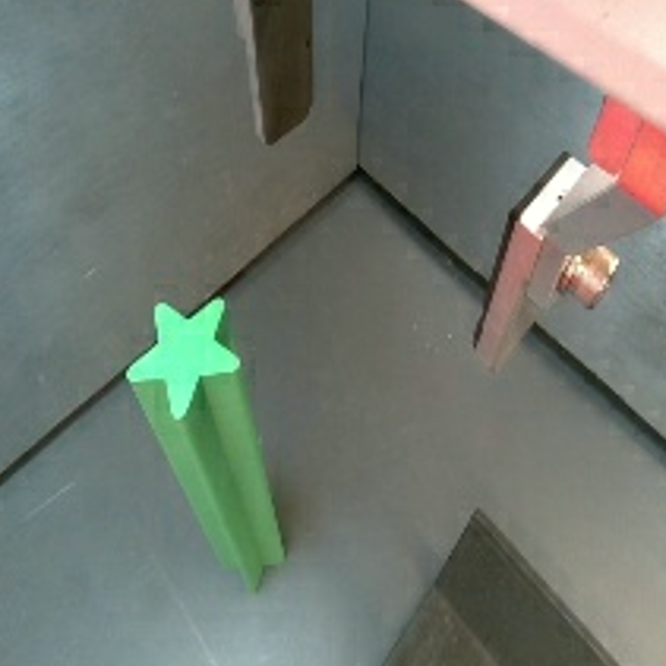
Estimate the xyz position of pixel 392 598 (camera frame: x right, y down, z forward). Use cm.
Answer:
(3.2, 10.7, 26.8)

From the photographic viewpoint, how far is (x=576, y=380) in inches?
12.77

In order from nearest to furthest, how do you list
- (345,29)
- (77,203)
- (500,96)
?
(77,203)
(500,96)
(345,29)

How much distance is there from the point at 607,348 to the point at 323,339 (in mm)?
185

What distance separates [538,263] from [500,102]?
0.860ft

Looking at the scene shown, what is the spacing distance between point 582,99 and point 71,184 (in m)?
0.327

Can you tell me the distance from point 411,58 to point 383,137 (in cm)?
5.0

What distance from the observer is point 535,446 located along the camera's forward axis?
1.000ft

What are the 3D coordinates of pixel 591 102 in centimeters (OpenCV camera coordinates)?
(16.8, -11.2, 31.0)

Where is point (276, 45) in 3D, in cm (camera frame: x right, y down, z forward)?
(-1.4, -5.4, 12.2)

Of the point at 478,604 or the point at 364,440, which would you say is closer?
the point at 478,604

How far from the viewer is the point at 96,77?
0.307m

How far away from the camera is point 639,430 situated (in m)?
0.307

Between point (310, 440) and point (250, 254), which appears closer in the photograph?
point (310, 440)

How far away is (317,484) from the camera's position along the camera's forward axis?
298 millimetres

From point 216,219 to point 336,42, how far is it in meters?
0.145

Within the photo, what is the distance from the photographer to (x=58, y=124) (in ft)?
0.980

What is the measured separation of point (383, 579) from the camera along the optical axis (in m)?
0.273

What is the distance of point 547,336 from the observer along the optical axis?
33.6 cm

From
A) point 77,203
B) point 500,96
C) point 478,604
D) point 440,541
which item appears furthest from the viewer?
point 500,96

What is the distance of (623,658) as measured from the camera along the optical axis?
0.826ft

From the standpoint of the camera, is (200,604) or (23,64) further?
(23,64)

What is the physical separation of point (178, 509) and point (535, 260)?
242 millimetres
